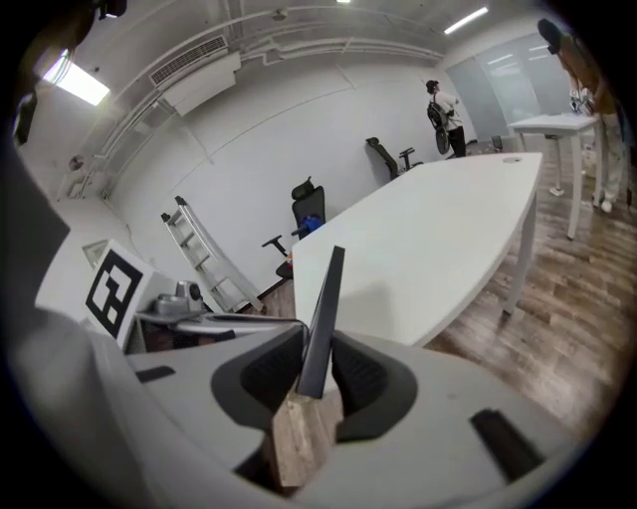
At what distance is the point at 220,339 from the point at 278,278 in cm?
231.2

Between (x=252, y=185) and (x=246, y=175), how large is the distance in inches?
6.54

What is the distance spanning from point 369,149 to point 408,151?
25.16 inches

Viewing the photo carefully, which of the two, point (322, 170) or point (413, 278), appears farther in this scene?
point (322, 170)

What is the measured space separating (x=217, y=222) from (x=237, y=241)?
0.394m

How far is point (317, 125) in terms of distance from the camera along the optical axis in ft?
6.165

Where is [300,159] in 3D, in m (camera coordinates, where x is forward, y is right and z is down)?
(1.962, -0.245, -1.358)

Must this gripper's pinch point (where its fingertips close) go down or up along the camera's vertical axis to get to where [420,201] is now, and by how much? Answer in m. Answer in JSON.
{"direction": "up", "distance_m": 0.194}

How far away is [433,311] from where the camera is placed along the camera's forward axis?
0.440ft

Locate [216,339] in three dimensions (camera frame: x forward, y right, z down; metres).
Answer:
(0.092, -0.076, 0.066)

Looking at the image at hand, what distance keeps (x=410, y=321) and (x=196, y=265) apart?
2.339 meters

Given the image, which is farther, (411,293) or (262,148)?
(262,148)

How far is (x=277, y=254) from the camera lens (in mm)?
2219

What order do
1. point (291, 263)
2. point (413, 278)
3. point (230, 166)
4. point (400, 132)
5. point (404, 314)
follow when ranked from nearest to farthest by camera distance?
1. point (404, 314)
2. point (413, 278)
3. point (291, 263)
4. point (230, 166)
5. point (400, 132)

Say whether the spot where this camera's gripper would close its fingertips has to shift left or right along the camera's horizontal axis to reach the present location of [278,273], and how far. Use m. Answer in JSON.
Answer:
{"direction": "left", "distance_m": 0.377}

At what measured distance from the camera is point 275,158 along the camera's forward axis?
187.3 centimetres

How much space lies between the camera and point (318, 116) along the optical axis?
1.841 metres

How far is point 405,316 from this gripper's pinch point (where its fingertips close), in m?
0.122

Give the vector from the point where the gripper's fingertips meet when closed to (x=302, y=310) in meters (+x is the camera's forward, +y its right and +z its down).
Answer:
(0.163, -0.021, 0.055)

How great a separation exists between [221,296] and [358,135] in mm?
3354

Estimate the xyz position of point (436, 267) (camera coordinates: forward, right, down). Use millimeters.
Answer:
(174, 164, 20)

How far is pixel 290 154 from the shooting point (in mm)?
1908

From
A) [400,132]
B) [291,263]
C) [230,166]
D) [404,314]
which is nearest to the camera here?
[404,314]

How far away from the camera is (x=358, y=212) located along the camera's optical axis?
1.822 feet

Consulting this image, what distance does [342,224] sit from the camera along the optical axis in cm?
54.3

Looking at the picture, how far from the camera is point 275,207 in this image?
2.045 meters

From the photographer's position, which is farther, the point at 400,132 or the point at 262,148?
the point at 400,132
